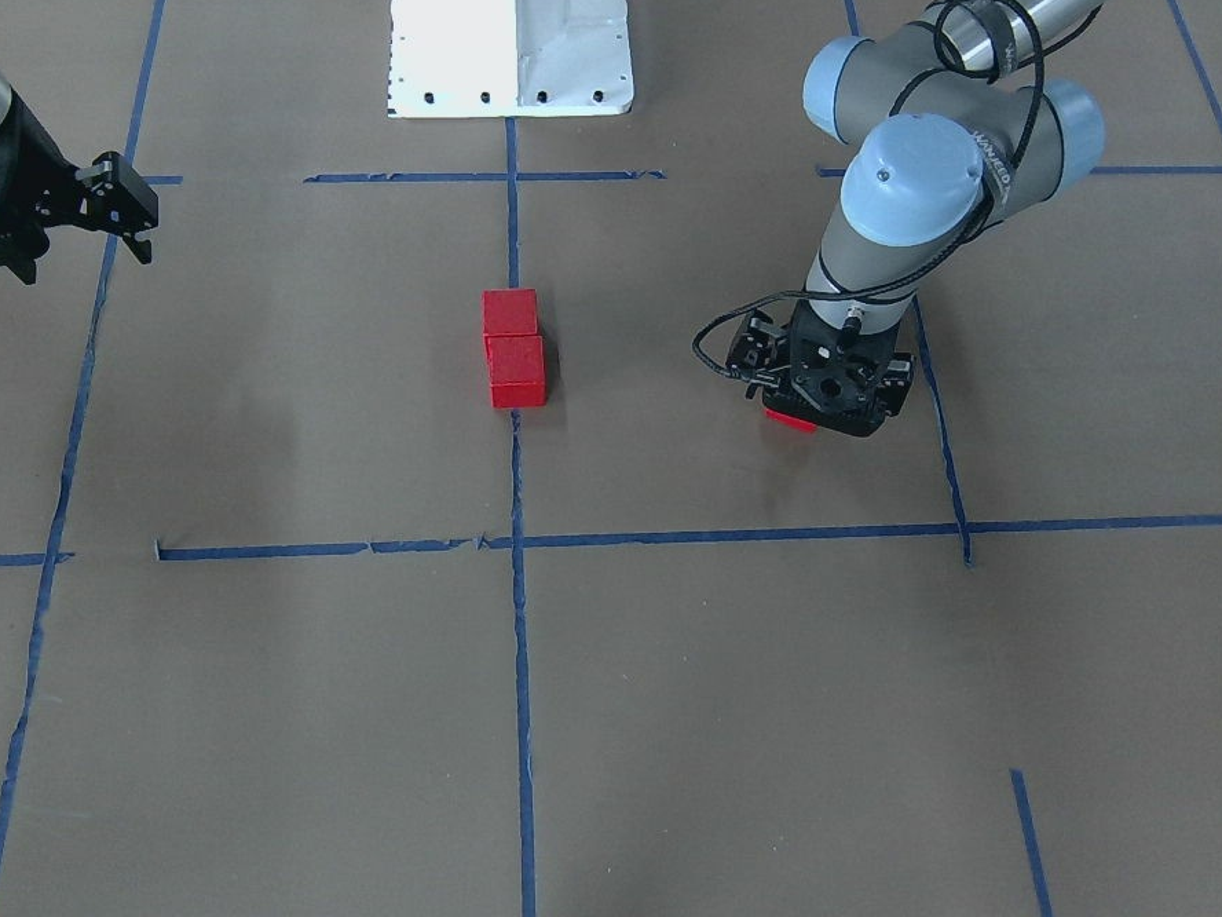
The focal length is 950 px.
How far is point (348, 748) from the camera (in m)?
0.76
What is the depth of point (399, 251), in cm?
95.6
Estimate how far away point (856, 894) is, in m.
0.73
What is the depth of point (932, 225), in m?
0.58
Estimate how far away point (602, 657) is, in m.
0.80
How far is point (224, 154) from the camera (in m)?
0.99
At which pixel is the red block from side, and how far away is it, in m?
(505, 311), 0.872 m
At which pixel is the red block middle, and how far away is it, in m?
(518, 366), 0.848 m
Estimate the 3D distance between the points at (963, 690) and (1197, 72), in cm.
80.8
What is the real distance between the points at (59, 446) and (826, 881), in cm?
74.6
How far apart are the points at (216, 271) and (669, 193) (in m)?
0.47
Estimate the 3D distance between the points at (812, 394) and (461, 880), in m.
0.45
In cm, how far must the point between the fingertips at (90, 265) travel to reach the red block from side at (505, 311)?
34.2
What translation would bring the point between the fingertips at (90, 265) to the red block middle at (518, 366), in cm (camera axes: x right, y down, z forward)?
33.4, 7.5, 9.3
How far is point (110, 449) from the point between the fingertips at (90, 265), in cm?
18.1
